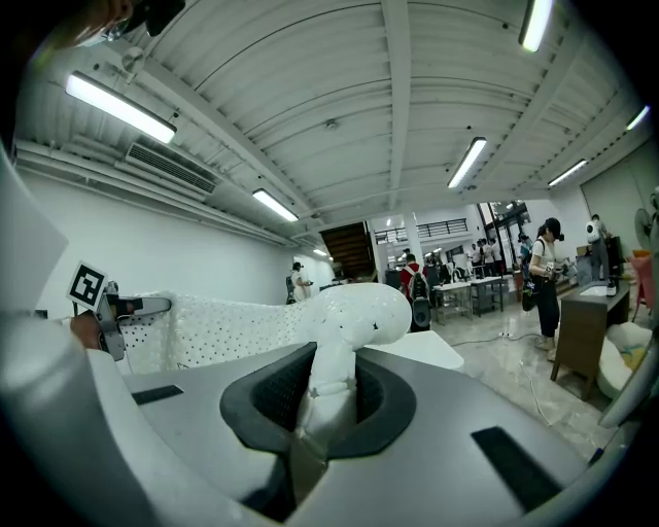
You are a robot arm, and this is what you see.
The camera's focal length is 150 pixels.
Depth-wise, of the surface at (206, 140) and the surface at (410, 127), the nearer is the surface at (206, 140).
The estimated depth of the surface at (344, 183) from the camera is 2.50 m.
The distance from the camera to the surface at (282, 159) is 1.74 m.
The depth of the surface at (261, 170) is 1.64 m.
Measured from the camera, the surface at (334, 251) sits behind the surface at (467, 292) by 2.05 m.
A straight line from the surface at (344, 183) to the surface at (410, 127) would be 1.36 m long.
